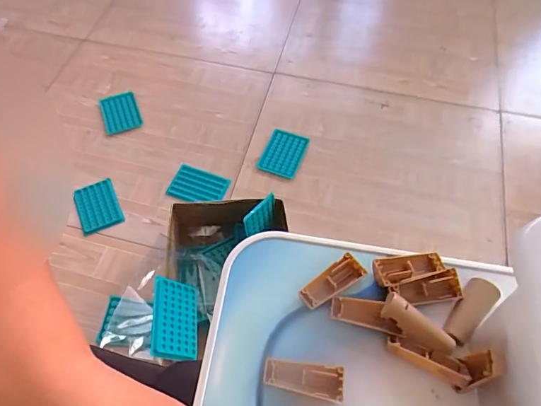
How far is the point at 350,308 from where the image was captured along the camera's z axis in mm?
293

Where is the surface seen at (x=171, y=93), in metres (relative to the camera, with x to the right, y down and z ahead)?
(-0.273, -0.302, 1.117)

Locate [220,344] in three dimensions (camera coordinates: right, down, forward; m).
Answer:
(-0.036, 0.100, 0.289)

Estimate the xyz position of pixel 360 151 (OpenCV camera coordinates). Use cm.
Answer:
(22.7, -13.1, 107.4)

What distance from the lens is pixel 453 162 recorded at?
1070mm

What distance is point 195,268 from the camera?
794mm

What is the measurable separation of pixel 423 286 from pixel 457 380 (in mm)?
63

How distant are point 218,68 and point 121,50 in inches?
11.14

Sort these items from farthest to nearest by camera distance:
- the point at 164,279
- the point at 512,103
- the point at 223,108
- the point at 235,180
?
the point at 512,103 → the point at 223,108 → the point at 235,180 → the point at 164,279

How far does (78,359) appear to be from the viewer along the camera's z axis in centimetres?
20.8

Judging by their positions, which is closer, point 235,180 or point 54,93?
point 235,180

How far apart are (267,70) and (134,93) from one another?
1.300 feet

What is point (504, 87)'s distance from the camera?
4.094ft

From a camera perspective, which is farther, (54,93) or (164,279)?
(54,93)

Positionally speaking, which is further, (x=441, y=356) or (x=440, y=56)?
(x=440, y=56)

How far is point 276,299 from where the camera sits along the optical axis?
0.300 metres

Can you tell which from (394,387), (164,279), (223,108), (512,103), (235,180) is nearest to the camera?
(394,387)

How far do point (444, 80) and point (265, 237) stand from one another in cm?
108.1

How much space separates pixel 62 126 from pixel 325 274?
3.332ft

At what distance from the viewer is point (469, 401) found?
0.890 ft

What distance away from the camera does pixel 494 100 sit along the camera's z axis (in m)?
1.218

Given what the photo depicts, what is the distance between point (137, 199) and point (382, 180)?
595mm

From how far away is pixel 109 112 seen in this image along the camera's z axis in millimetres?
1089
